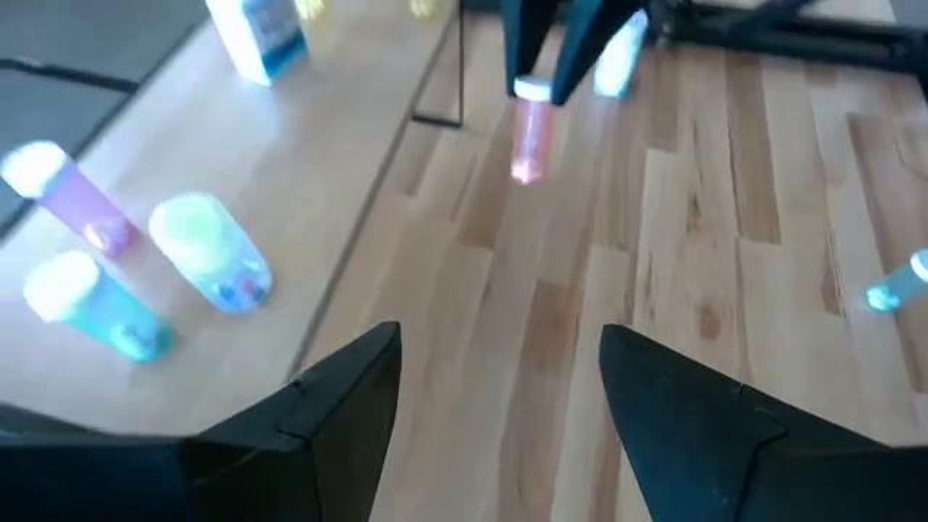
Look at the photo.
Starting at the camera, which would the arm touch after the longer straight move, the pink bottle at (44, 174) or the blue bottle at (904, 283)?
the blue bottle

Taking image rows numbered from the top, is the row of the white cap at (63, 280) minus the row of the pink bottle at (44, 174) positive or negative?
positive

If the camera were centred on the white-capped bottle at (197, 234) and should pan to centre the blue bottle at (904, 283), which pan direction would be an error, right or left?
left

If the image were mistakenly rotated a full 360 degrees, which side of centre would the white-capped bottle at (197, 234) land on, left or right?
left

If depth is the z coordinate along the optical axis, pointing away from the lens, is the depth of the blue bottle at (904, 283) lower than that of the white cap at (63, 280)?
no

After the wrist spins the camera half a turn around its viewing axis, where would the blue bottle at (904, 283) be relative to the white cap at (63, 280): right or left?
left

